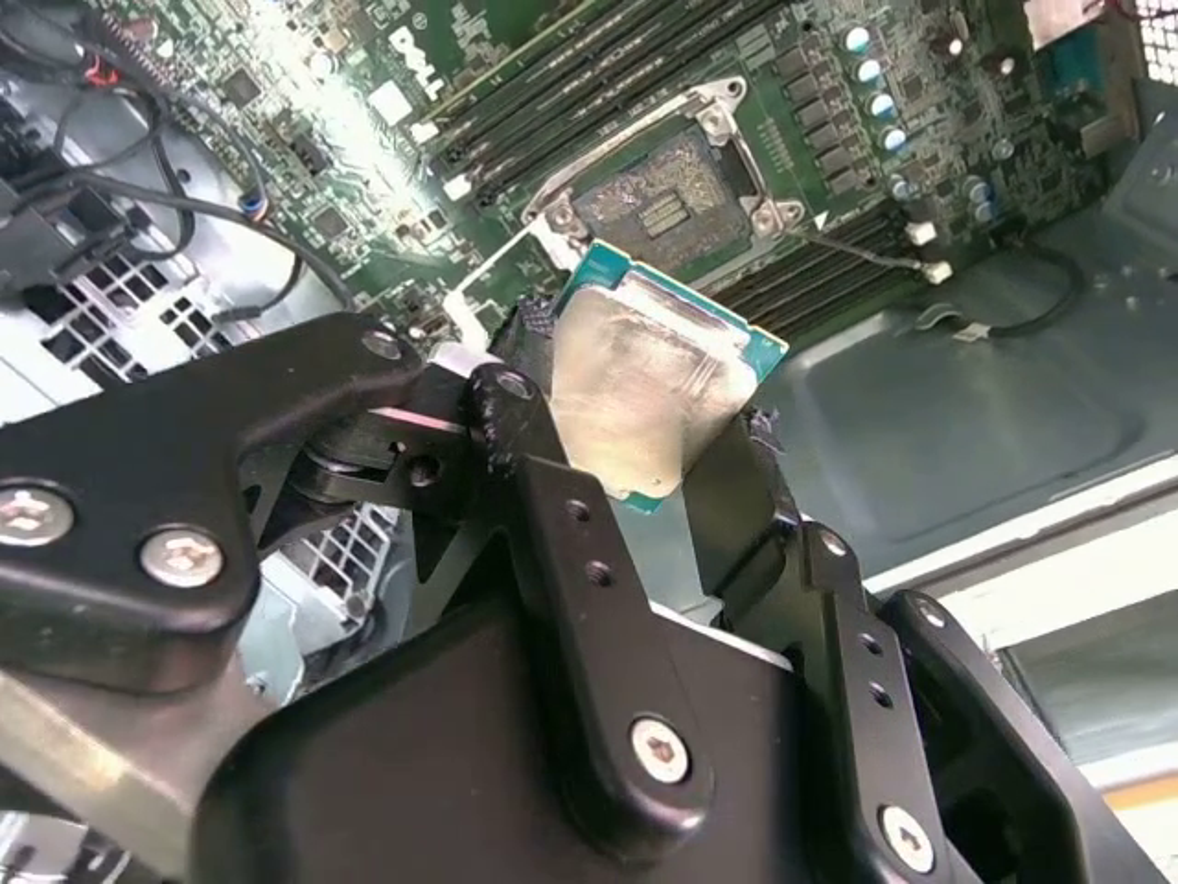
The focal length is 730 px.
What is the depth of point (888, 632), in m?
0.098
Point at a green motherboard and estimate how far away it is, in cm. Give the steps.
Pixel: (709, 137)
Endpoints: (265, 170), (1101, 170)
Span in the image = 1101 - 265 = 836 px
Actual span ≈ 34.0 cm
Distance = focal length · actual span / span in the image = 730 · 34.0 / 836 = 29.7 cm
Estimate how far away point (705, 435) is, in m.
0.152
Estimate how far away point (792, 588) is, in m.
0.109
